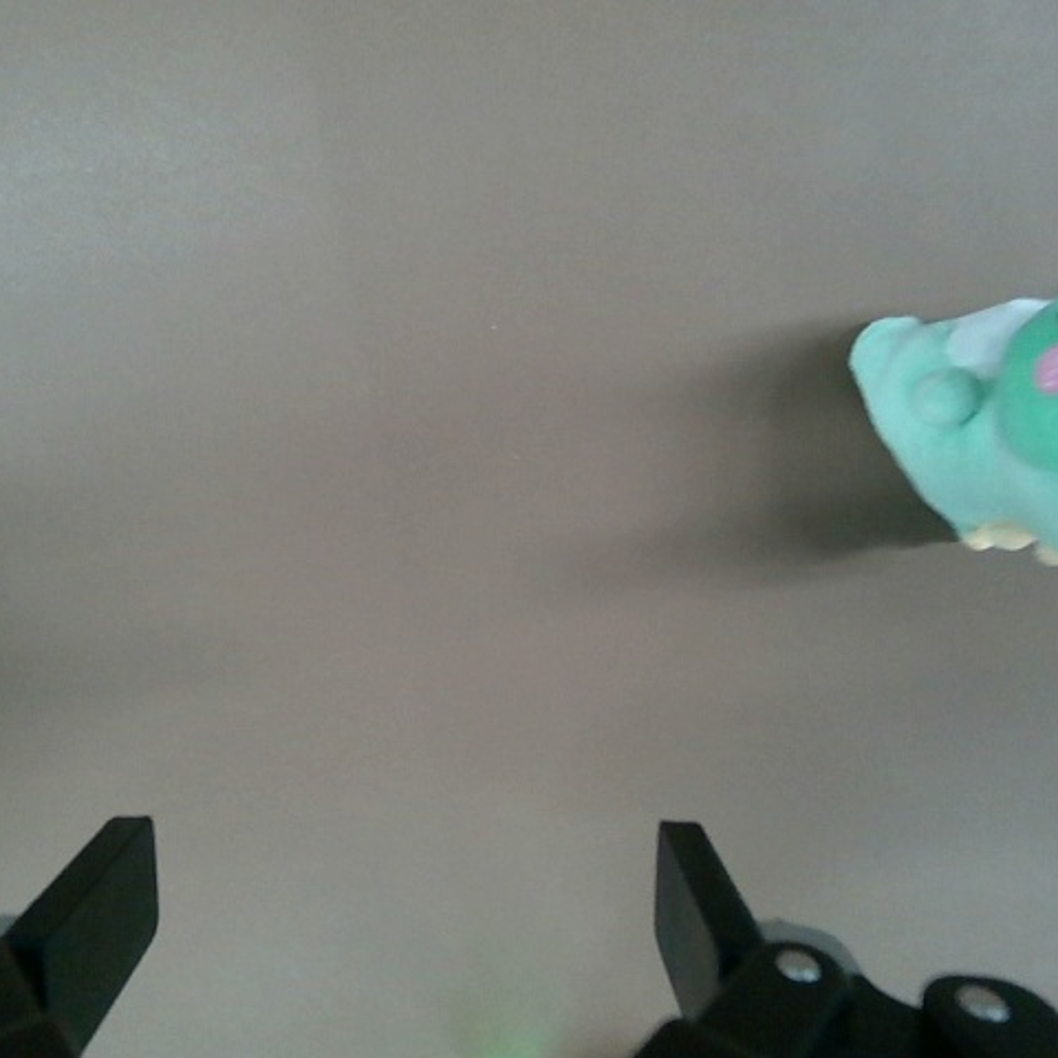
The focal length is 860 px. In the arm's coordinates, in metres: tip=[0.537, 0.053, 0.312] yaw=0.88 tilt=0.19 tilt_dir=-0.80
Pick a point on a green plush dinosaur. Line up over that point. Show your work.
Green plush dinosaur: pixel (1021, 413)
Going straight down, the gripper lands at: (456, 469)
Error right in the image: about 0.218 m
Error up in the image: about 0.052 m
Image right, in the arm's axes = (cos(yaw), sin(yaw)) = (cos(0.88), sin(0.88)) = (0.637, 0.771)
Image up, in the arm's axes = (-sin(yaw), cos(yaw)) = (-0.771, 0.637)
Move = error right * image right + error up * image up = 0.218 * (0.637, 0.771) + 0.052 * (-0.771, 0.637) = (0.099, 0.201) m
New position = tip + move = (0.537, 0.053) + (0.099, 0.201) = (0.636, 0.254) m
Length of the move = sqrt(0.099^2 + 0.201^2) = 0.224 m
Already lined up (within 0.02 m)? 0.224 >= 0.02, so no
